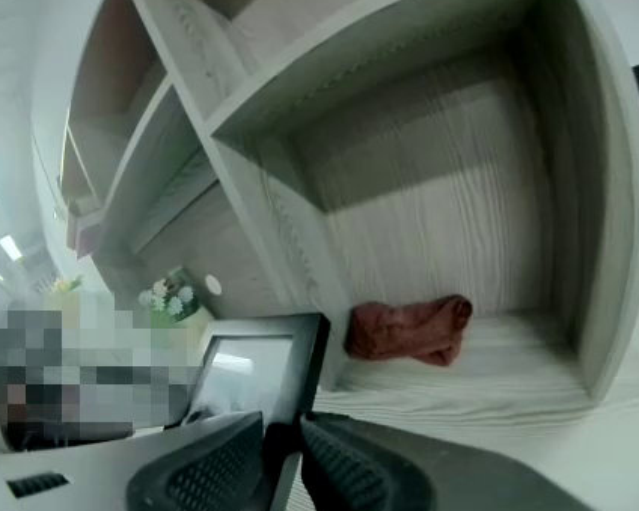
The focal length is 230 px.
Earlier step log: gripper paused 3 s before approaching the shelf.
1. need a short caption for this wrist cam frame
A robot gripper holds a picture frame in front of a pale wooden shelf with a folded reddish cloth in it.
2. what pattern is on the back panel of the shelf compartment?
wavy wood grain
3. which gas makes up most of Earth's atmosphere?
Nitrogen makes up most of it, at about 78 percent.
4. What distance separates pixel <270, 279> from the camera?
~192 mm.
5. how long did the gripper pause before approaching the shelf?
It paused for 3 s.
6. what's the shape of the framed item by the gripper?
It's rectangular, seen at a tilt.
